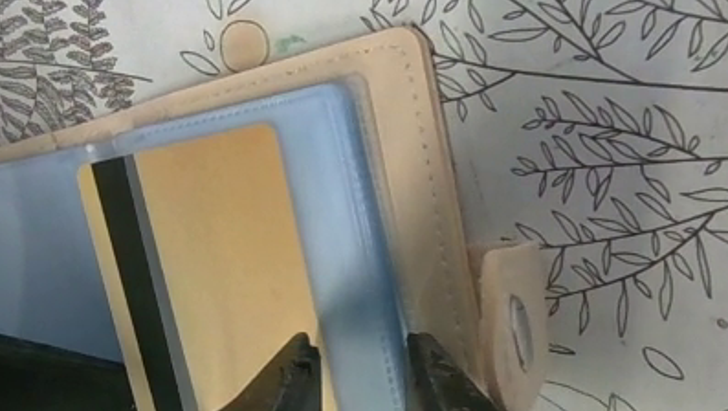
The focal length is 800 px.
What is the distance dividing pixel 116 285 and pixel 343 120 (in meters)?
0.070

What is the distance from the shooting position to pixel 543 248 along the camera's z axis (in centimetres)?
13.7

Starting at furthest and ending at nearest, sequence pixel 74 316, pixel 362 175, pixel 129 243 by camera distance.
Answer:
pixel 74 316, pixel 129 243, pixel 362 175

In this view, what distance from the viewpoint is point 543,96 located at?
0.434 ft

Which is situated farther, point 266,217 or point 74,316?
point 74,316

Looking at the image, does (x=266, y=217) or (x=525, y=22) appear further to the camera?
(x=266, y=217)

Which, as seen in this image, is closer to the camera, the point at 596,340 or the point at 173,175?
the point at 596,340

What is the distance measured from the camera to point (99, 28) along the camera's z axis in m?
0.185

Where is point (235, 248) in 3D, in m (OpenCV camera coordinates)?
(-0.026, 0.009, 0.163)

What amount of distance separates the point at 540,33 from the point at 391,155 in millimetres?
35

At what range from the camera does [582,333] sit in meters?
0.136

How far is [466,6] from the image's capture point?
0.137m

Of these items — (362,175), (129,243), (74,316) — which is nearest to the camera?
(362,175)

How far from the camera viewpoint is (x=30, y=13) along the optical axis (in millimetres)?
197

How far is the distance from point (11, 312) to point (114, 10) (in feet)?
0.290

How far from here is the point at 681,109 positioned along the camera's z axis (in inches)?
4.78

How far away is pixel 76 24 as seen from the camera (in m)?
0.189

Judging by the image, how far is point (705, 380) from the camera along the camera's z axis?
0.127 meters

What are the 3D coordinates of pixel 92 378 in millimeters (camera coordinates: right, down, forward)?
(-63, 40, 181)

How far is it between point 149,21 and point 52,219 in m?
0.059

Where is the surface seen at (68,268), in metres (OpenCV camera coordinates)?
(-0.074, 0.016, 0.198)

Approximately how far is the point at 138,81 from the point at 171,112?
1.2cm

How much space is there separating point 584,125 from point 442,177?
27mm
